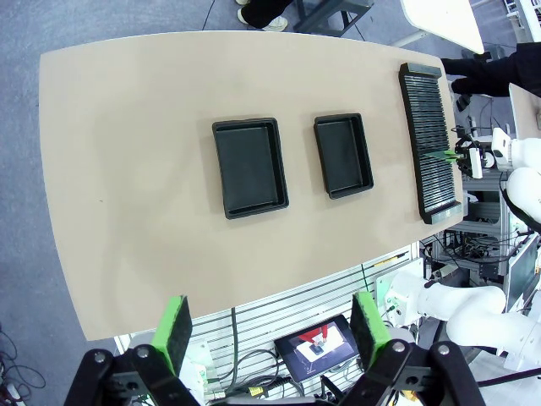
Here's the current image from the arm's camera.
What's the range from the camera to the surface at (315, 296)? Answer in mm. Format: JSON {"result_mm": 882}
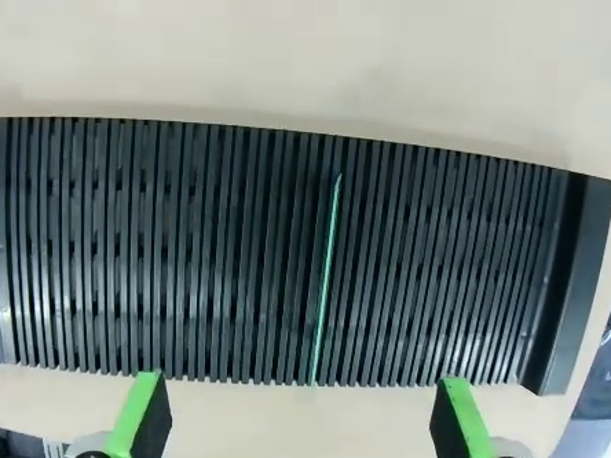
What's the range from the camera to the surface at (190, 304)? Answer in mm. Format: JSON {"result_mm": 321}
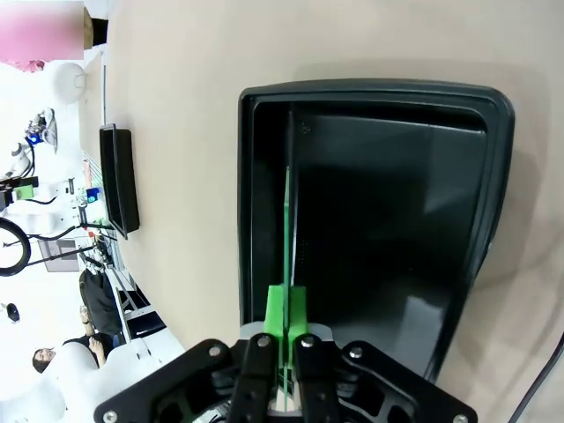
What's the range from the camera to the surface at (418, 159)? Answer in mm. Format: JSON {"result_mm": 131}
